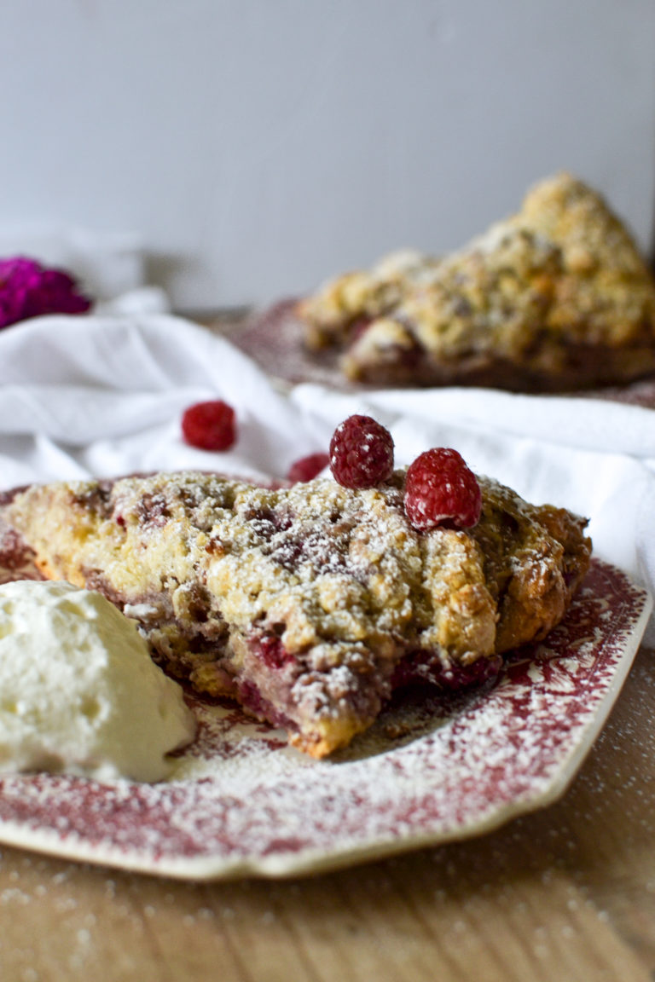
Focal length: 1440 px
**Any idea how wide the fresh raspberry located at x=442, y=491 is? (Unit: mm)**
Just about 19 millimeters.

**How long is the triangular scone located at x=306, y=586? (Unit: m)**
My estimate is 0.128 meters.

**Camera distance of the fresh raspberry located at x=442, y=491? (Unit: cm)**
Depth: 34.6 centimeters.

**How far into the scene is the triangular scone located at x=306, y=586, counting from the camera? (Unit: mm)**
Its depth is about 334 millimeters.

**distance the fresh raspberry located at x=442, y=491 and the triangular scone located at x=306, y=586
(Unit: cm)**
Just about 4.1 centimeters.

